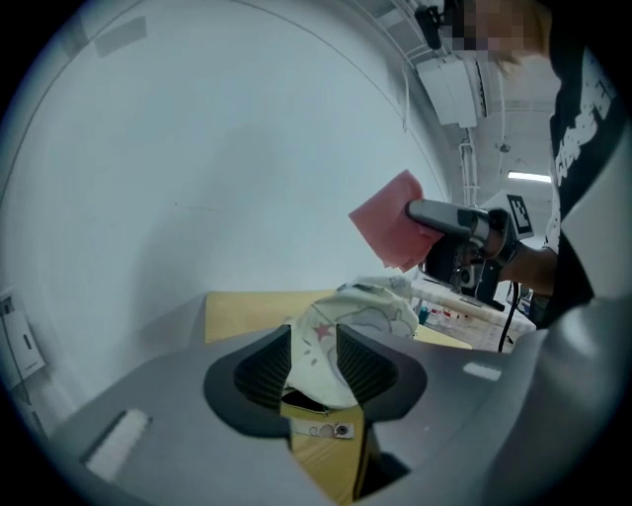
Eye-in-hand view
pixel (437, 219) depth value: 137mm
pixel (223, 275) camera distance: 426mm
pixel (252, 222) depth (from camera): 454mm
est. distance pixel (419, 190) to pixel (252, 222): 451mm
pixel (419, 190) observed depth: 159mm
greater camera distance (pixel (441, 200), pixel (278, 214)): Pixel (441, 200)
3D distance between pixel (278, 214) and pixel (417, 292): 1249mm
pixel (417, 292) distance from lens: 1105mm
